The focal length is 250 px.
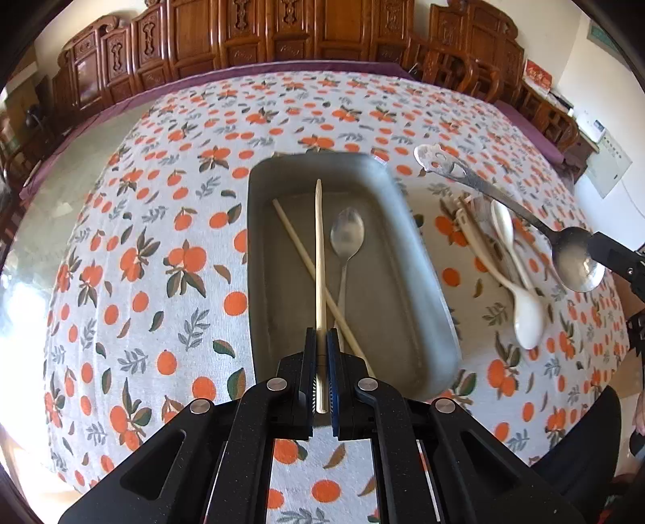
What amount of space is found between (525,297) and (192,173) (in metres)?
0.406

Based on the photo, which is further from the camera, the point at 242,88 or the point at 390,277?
the point at 242,88

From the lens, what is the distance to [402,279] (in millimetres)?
208

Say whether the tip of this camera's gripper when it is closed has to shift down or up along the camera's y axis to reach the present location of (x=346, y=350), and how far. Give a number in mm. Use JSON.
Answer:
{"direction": "down", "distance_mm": 24}

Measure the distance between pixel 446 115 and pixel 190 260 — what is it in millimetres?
542

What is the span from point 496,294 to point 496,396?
10.5cm

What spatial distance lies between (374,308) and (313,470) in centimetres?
13.9

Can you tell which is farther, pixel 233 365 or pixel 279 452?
pixel 233 365

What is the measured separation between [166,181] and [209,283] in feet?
0.583

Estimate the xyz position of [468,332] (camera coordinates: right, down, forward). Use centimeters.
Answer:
(13.3, 5.3, 19.4)

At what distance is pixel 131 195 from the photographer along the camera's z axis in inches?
9.88

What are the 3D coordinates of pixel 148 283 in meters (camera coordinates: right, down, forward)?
(-0.168, 0.009, 0.198)

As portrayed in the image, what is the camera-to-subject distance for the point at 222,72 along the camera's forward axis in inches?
29.79

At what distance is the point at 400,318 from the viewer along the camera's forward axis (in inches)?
7.79

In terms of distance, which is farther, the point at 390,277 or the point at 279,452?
the point at 390,277

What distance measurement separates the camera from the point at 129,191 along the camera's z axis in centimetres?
25.5

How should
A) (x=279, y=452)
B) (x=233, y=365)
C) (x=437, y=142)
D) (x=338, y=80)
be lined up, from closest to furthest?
(x=279, y=452) < (x=233, y=365) < (x=437, y=142) < (x=338, y=80)

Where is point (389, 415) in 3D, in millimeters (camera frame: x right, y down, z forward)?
(20, 41, 62)

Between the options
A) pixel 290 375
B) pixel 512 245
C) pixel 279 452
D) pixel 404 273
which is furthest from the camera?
pixel 512 245

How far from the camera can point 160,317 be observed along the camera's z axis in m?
0.185

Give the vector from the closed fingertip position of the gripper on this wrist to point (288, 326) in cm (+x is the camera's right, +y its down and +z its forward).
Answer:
(-2.6, 0.6, 5.8)

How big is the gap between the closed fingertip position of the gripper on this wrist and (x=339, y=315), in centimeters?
6.2

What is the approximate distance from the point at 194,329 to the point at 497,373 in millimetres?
275

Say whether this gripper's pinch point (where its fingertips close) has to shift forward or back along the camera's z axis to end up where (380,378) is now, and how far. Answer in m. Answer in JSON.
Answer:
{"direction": "forward", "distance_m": 0.045}

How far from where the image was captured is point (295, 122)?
0.326 meters

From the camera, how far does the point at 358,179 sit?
0.236 m

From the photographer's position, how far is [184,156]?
285mm
